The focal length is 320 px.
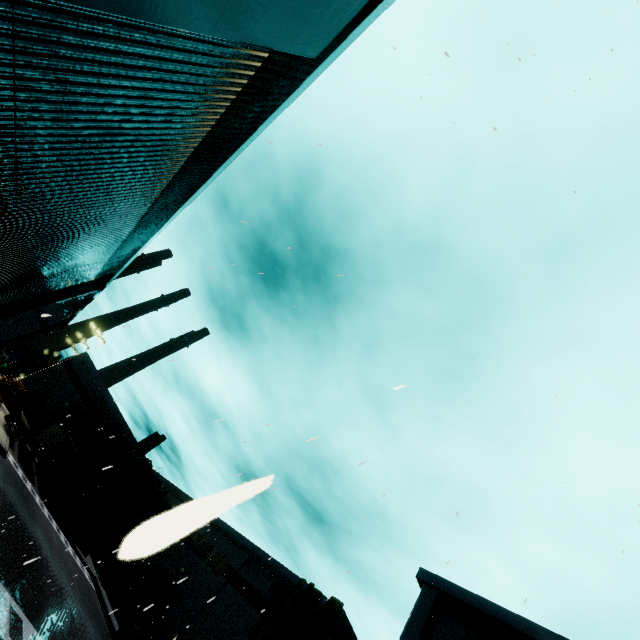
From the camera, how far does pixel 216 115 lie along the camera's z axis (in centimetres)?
244

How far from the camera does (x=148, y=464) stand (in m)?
53.5

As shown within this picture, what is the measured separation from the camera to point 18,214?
9.05 ft

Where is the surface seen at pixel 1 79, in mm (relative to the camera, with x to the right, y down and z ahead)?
(-1447, -1093, 1454)

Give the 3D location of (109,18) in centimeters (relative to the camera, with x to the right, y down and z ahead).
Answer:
(-90, -129, 137)

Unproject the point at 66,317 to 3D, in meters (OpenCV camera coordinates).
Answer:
(-8.83, -0.09, 11.14)

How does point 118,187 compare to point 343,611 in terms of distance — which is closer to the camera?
point 118,187

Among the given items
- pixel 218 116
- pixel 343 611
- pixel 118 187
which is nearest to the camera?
pixel 218 116

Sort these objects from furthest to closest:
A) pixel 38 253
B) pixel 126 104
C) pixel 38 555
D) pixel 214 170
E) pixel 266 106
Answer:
1. pixel 38 555
2. pixel 38 253
3. pixel 214 170
4. pixel 266 106
5. pixel 126 104

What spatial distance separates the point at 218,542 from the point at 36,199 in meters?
38.9

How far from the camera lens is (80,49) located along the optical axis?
1.46 m

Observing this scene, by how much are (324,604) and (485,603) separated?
1075 cm

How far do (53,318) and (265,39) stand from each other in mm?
12717

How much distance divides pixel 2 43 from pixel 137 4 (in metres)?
0.68

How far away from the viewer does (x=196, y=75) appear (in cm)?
192

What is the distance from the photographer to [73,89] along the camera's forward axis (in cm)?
167

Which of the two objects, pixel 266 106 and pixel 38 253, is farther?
pixel 38 253

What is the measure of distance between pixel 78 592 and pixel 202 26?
3292 cm

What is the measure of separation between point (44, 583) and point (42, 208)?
885 inches

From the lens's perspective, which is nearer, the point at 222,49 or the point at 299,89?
the point at 222,49

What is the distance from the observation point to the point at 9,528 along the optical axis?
15844 millimetres

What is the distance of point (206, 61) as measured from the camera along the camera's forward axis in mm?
1843

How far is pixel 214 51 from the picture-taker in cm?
179
